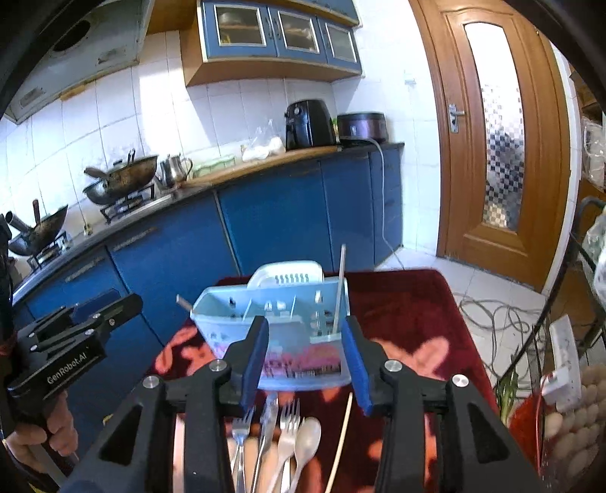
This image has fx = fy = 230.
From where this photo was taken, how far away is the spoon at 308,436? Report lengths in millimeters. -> Around 216 millimeters.
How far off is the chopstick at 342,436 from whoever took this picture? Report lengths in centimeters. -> I'd estimate 21.4 centimeters.
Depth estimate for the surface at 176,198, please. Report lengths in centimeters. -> Its depth is about 57.7 centimeters.
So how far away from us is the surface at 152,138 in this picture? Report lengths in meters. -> Around 0.817 meters.
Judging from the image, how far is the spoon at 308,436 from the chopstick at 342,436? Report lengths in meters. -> Estimated: 0.040 meters.
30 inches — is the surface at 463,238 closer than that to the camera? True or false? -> false
